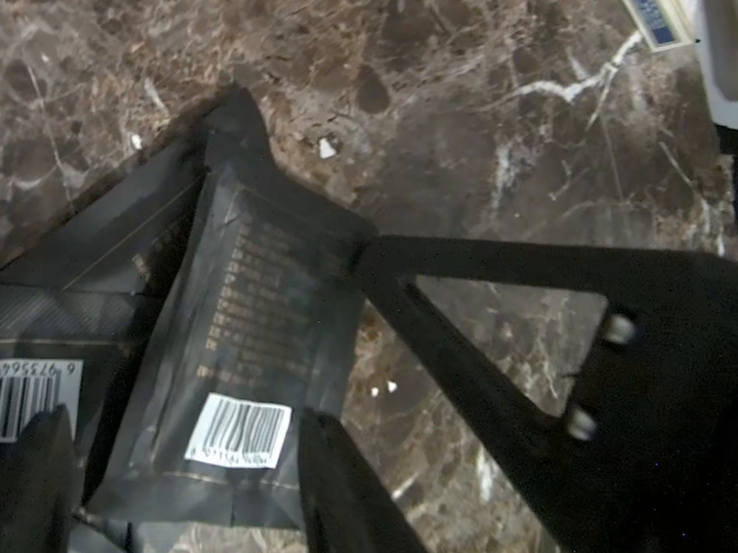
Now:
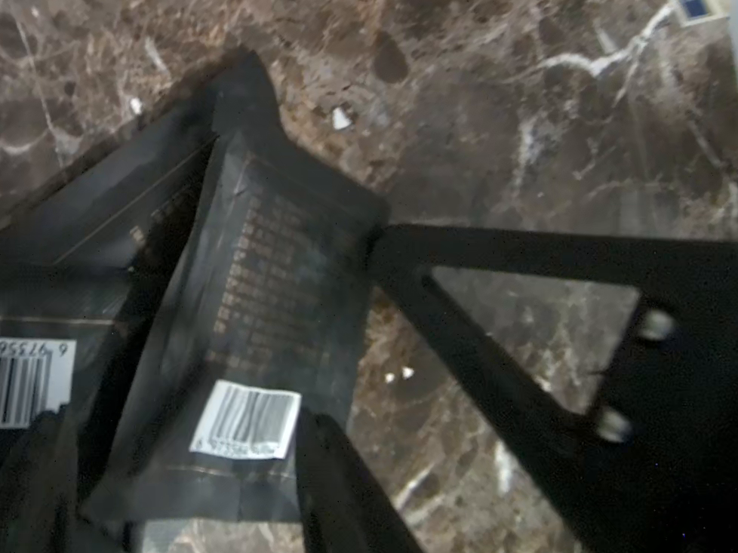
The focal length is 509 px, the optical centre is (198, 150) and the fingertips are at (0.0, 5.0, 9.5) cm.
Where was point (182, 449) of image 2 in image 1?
[177, 457]
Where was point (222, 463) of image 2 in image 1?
[215, 470]
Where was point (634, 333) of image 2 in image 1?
[601, 337]
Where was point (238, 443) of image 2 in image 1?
[230, 452]
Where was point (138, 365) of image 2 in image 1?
[135, 381]
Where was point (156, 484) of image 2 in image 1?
[153, 488]
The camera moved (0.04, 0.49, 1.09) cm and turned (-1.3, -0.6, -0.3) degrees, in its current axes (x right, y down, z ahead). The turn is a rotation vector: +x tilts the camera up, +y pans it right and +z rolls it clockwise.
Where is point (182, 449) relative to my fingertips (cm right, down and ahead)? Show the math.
Match in image 1: (177, 457)
Lens distortion: small
Corrected for the turn = (177, 457) rotated by (1.3, 0.6, 0.3) degrees = (181, 441)
Disparity in y = 441 - 449 = -8 px, too small to triangulate
Depth by eye ~ 11.6 cm
Right of the camera ~ -0.4 cm
Down from the camera ~ 6.4 cm
From the fingertips = (right, down, depth) - fingertips = (-0.4, 6.4, 11.6) - (0.0, 5.0, 9.5) = (-0.4, 1.4, 2.1) cm
Between the fingers? no
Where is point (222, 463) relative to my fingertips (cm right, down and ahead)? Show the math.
Match in image 1: (215, 470)
Lens distortion: small
Corrected for the turn = (215, 470) rotated by (1.3, 0.6, 0.3) degrees = (218, 454)
Disparity in y = 454 - 463 = -9 px, too small to triangulate
Depth by eye ~ 12.2 cm
Right of the camera ~ 0.6 cm
Down from the camera ~ 7.0 cm
From the fingertips = (right, down, depth) - fingertips = (0.6, 7.0, 12.2) - (0.0, 5.0, 9.5) = (0.6, 2.0, 2.7) cm
Between the fingers? no
